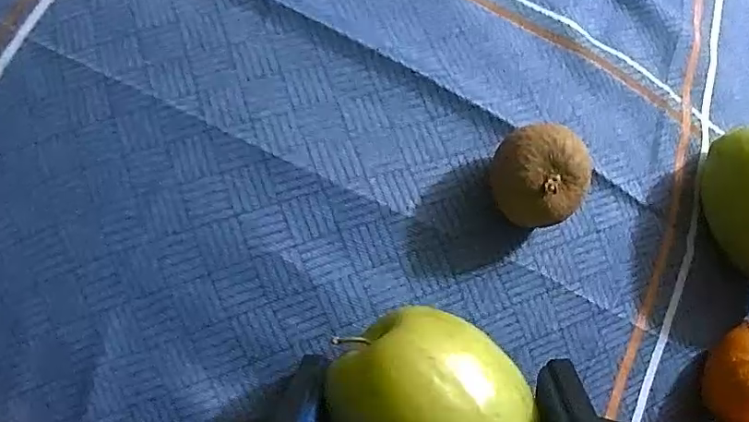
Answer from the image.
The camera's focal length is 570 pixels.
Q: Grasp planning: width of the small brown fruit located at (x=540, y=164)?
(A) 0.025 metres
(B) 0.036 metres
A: A
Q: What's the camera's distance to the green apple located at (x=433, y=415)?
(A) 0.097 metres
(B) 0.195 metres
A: A
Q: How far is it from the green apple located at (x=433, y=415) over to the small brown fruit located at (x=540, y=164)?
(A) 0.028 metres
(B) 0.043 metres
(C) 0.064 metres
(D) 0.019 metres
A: C
